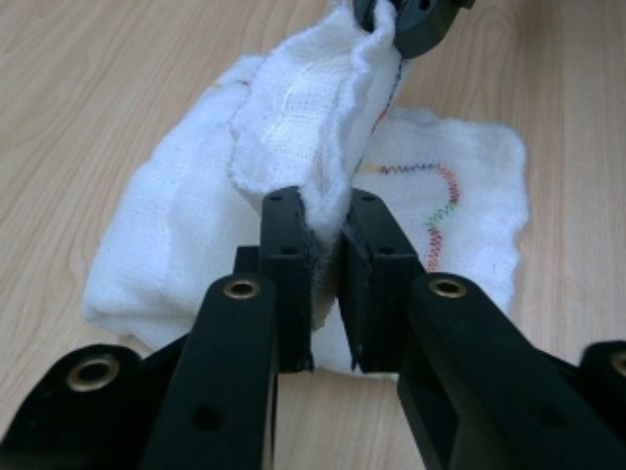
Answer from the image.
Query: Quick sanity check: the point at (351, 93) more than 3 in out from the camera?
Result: Yes
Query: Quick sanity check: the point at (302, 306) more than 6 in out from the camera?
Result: No
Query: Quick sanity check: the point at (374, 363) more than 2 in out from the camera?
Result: Yes
